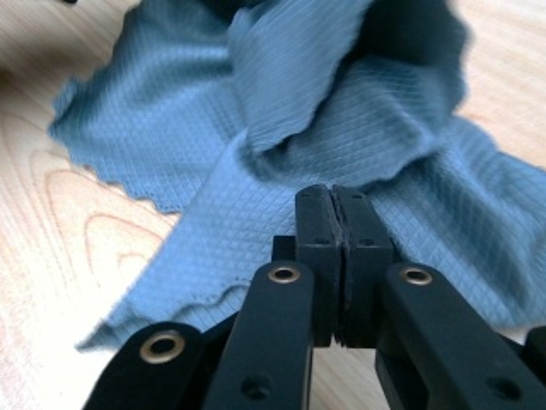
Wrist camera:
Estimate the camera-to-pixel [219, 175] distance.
Its depth is about 11.0 centimetres.
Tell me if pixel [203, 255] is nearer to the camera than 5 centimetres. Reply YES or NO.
NO
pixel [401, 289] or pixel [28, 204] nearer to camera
Pixel [401, 289] sits closer.
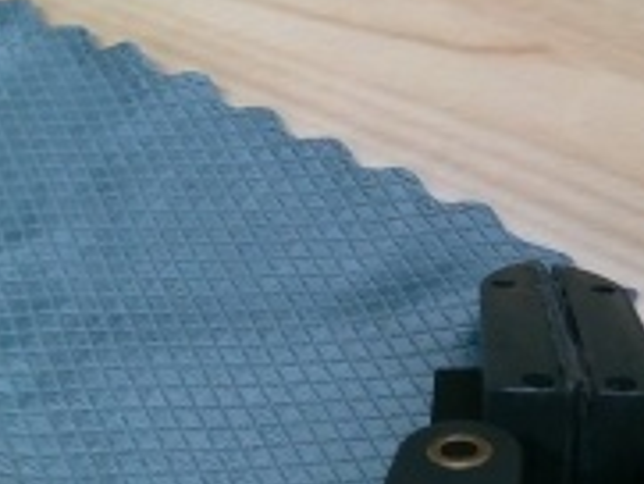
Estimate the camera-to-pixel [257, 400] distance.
Its depth is about 9.7 centimetres.
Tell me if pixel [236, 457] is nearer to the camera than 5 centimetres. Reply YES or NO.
NO
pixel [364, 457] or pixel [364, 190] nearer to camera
Pixel [364, 457] sits closer.
